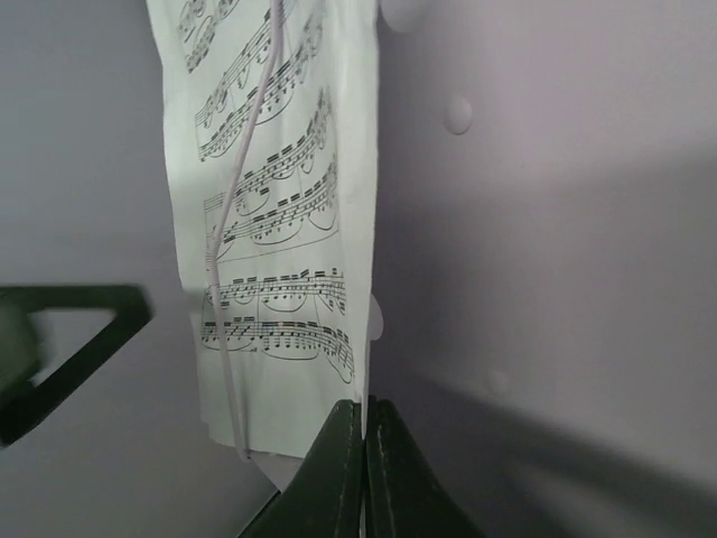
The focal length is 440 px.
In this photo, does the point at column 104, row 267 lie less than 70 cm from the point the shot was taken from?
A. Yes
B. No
A. Yes
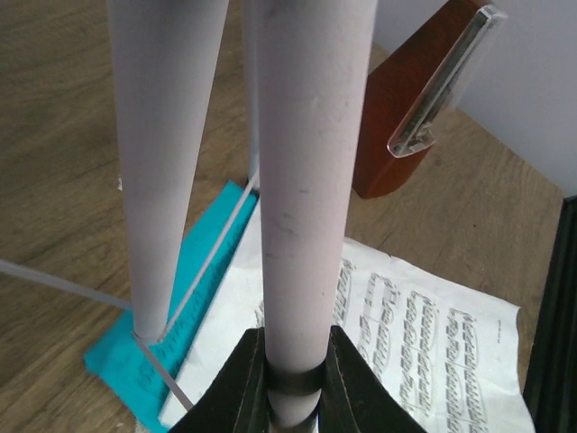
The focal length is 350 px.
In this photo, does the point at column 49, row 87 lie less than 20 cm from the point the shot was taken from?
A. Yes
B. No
B. No
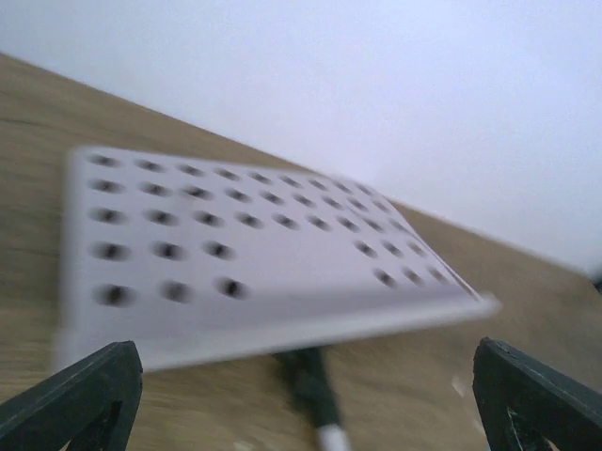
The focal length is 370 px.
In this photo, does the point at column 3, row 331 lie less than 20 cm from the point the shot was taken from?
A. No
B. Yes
A. No
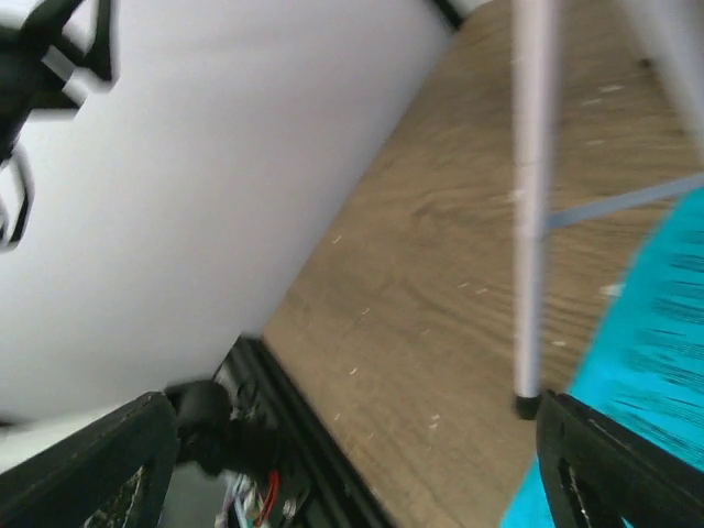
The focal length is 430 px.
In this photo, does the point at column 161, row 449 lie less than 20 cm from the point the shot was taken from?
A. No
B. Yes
B. Yes
